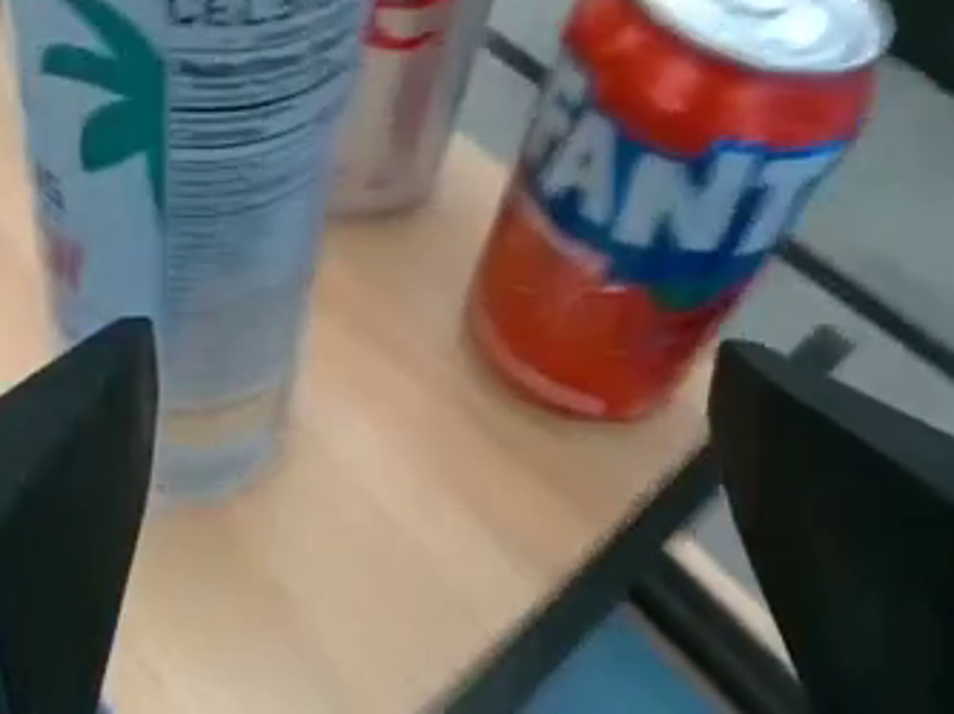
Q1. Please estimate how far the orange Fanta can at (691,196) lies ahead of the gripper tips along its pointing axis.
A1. ~8.0cm

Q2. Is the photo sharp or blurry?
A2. Somewhat blurry

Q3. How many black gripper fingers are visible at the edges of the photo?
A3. There are two black gripper fingers.

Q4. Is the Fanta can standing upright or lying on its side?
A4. Standing upright

